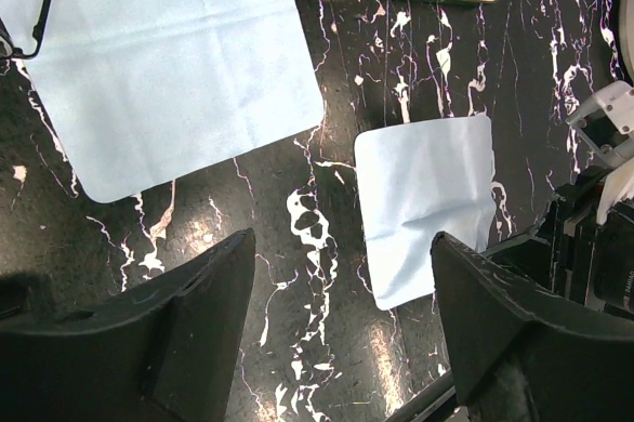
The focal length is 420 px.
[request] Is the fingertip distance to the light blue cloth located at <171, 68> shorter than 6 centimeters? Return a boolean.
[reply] False
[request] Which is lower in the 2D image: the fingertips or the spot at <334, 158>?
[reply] The fingertips
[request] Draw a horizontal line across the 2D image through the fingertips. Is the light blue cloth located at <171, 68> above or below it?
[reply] Above
